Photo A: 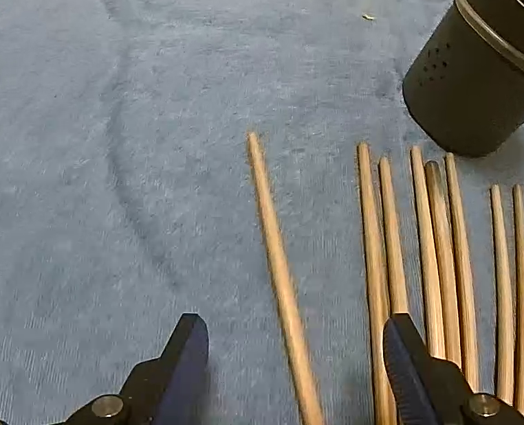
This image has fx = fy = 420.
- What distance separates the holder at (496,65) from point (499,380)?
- approximately 14.9 centimeters
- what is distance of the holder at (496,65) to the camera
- approximately 17.0 centimeters
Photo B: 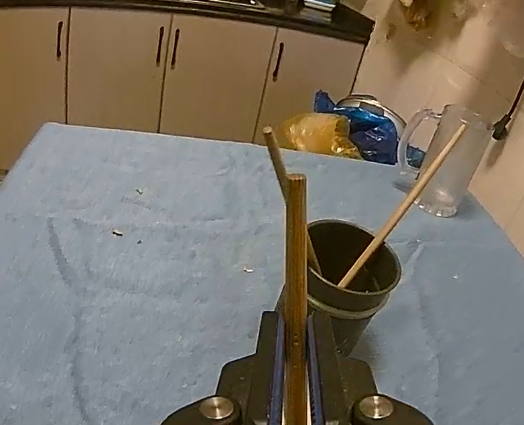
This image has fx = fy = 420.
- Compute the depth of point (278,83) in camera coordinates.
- approximately 150.7 centimeters
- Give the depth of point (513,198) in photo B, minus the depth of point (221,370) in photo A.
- 57.4 centimeters
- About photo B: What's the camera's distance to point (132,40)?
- approximately 133.6 centimeters
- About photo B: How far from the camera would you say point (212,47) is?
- approximately 139.6 centimeters
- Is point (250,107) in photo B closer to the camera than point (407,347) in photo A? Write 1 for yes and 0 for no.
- 0
